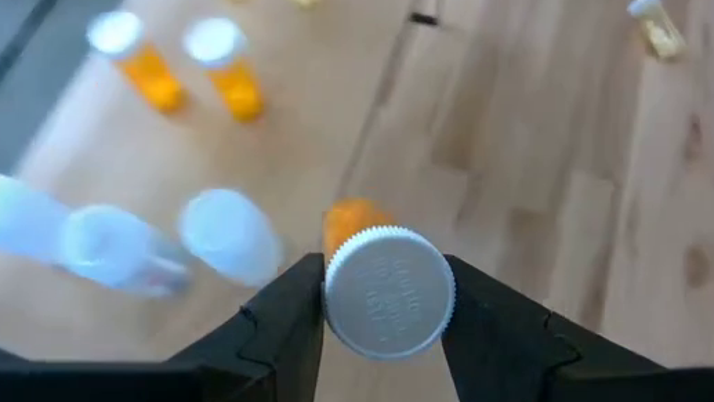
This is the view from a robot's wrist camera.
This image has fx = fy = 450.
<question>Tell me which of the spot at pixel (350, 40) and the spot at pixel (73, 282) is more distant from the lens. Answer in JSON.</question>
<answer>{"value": "spot at pixel (350, 40)"}</answer>
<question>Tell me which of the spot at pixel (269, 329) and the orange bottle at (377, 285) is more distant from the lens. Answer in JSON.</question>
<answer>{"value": "orange bottle at (377, 285)"}</answer>
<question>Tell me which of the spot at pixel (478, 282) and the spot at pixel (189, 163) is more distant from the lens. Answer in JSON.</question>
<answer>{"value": "spot at pixel (189, 163)"}</answer>
